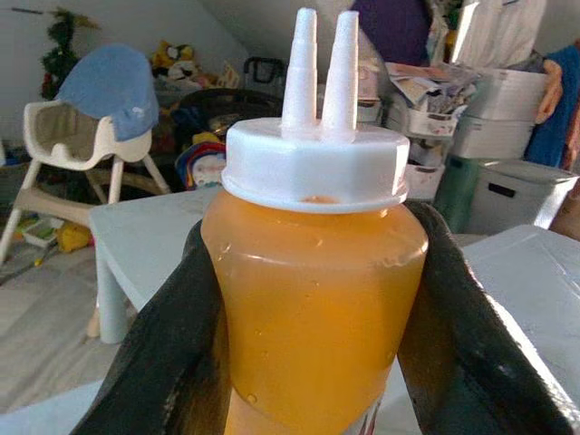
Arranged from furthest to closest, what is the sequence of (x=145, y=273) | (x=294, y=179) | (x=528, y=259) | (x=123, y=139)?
(x=123, y=139), (x=145, y=273), (x=528, y=259), (x=294, y=179)

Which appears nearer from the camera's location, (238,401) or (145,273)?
(238,401)

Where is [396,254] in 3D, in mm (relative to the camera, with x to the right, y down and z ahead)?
(19, 7, 63)

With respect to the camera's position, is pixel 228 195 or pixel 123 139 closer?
pixel 228 195

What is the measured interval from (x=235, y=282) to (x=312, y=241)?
15mm

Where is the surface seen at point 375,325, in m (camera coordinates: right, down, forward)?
(0.016, 0.020, 0.066)

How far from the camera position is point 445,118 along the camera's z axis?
4.458ft

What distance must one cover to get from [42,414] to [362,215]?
0.21 meters

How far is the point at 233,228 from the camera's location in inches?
2.53

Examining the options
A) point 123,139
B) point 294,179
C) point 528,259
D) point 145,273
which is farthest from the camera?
point 123,139

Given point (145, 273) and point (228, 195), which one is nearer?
point (228, 195)

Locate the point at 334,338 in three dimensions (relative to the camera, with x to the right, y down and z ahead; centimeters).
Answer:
(0.8, 2.2, 6.5)

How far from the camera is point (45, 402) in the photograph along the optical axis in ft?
0.64

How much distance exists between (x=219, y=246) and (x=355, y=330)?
0.092 feet

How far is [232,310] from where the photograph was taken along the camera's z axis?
0.212 feet

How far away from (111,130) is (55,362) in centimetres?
69.4

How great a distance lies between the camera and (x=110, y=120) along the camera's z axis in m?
1.15

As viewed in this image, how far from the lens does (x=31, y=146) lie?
1195 millimetres

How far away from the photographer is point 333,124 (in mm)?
67

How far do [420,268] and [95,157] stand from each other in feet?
4.16

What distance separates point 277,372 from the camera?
2.73 inches

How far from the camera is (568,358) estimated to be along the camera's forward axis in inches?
11.22
